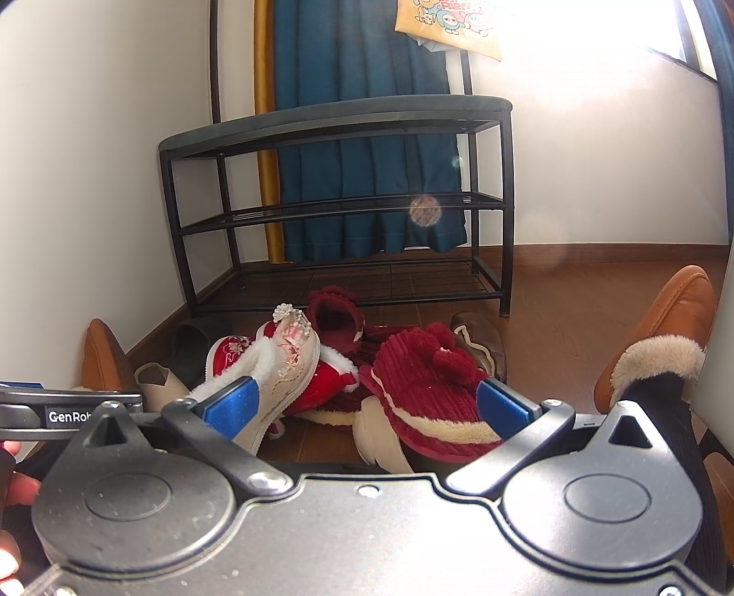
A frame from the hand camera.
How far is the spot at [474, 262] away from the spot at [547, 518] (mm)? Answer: About 1003 mm.
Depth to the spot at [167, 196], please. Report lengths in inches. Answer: That's 27.1 in.
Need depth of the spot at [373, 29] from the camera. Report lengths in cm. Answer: Approximately 77.1 cm.
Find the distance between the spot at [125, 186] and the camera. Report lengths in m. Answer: Approximately 0.556 m.
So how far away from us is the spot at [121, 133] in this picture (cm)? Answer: 51.5 cm or so.
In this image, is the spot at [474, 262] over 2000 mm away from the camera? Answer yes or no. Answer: No.
